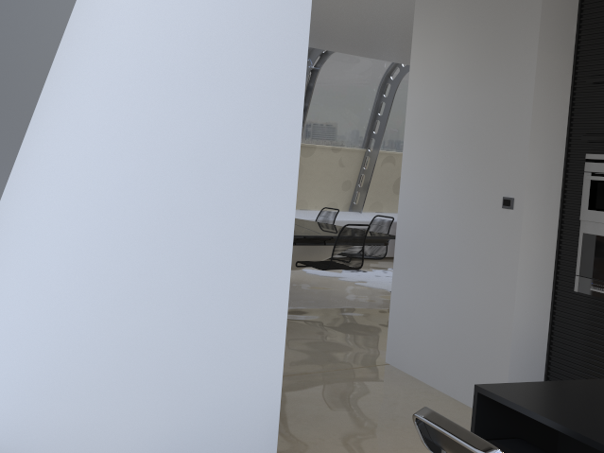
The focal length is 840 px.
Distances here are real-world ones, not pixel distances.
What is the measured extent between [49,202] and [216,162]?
1.71 feet

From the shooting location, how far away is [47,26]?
82cm

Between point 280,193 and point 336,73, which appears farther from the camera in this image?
point 336,73

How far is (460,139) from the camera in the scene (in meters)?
5.60

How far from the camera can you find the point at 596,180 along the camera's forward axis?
15.7 feet

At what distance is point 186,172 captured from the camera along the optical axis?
259 centimetres

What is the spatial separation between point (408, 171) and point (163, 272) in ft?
12.7

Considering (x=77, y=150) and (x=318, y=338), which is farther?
(x=318, y=338)

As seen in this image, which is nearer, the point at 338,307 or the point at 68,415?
the point at 68,415

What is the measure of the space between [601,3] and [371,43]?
16.4 feet

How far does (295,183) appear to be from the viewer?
273 cm

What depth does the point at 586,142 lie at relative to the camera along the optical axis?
4.90 meters

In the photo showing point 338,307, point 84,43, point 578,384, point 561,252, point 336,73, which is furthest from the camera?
point 336,73

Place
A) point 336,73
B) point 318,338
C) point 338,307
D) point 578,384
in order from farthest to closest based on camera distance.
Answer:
point 336,73 > point 338,307 > point 318,338 > point 578,384

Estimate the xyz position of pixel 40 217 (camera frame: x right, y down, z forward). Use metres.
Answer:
(-0.76, -0.03, 2.44)

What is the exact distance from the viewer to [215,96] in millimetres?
2603

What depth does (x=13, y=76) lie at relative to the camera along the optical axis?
2.68 feet

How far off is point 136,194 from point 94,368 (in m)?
0.54

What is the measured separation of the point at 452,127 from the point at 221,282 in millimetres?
3401

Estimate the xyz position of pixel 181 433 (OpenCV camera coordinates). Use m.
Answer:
(-0.38, 0.65, 2.68)

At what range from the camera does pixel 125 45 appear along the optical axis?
2.48 m

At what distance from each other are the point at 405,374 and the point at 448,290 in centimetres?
80

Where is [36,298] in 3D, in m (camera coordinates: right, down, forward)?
(-0.78, 0.21, 2.46)
